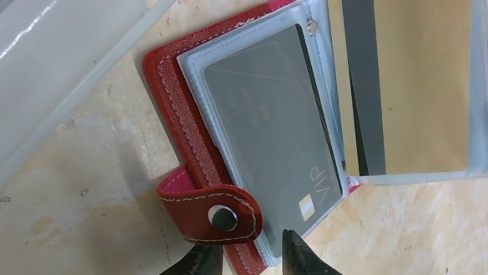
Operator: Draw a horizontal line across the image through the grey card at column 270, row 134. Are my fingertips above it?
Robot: No
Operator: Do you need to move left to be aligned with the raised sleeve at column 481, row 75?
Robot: No
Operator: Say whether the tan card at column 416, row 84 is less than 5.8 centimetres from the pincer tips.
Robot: No
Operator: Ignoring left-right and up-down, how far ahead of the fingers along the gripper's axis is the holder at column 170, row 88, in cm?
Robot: ~2.5 centimetres
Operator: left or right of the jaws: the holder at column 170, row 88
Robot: Left
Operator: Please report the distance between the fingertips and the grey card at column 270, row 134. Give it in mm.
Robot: ~44 millimetres
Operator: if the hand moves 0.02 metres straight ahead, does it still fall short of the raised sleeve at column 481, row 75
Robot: Yes
